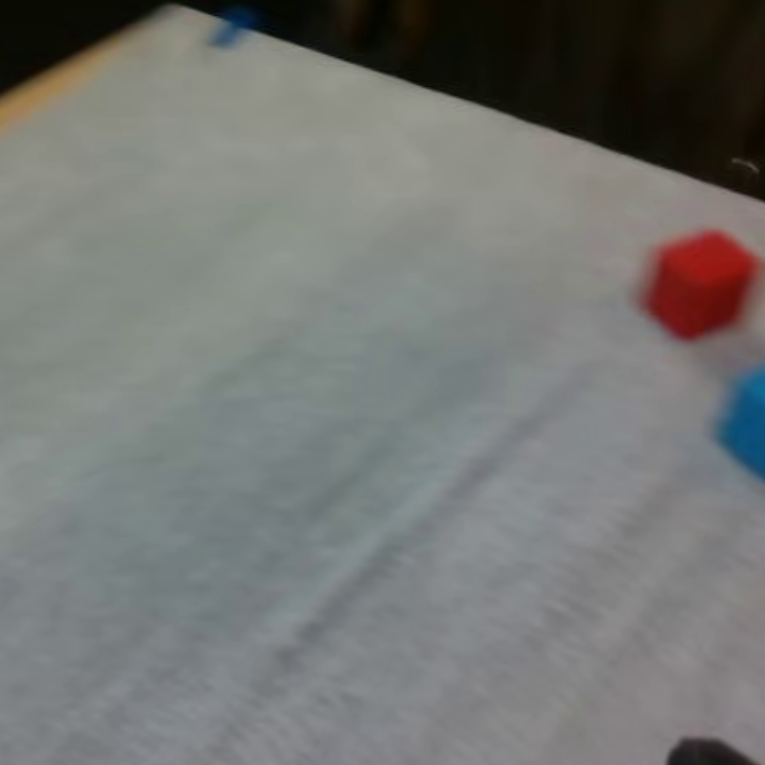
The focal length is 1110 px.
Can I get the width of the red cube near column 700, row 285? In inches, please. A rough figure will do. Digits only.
2
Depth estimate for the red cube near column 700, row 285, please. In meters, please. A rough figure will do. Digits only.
0.55
